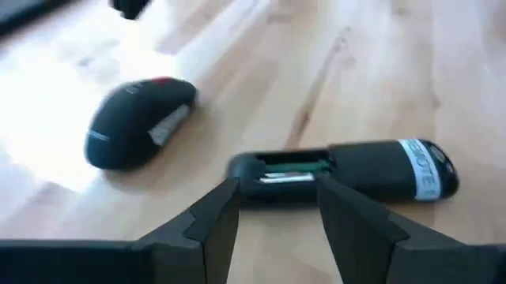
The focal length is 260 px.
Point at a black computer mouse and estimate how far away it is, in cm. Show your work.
Pixel: (146, 106)
Endpoints: (96, 167), (171, 78)
Apparent size = √((171 − 96)² + (167 − 78)²) = 116 px
Actual size ≈ 9.3 cm
Distance from the camera = focal length × actual size / apparent size = 260 × 9.3 / 116 = 20.8 cm
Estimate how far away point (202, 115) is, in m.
0.229
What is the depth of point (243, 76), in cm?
25.9
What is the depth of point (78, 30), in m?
0.374
